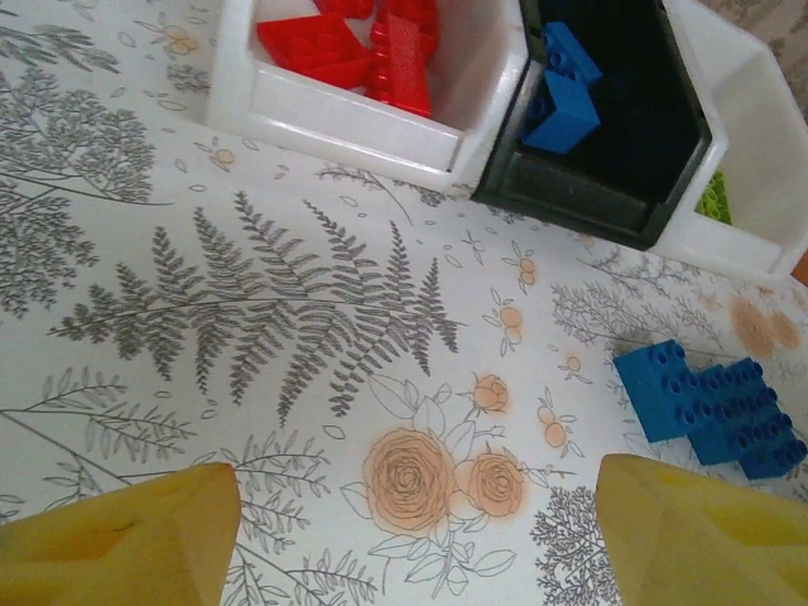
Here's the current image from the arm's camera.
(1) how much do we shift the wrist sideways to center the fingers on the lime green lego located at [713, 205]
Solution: right: 212 mm
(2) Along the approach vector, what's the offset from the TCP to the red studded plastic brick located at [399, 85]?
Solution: 190 mm
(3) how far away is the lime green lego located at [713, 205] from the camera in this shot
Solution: 342 mm
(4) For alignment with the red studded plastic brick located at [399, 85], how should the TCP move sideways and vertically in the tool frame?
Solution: left: 7 mm, up: 63 mm
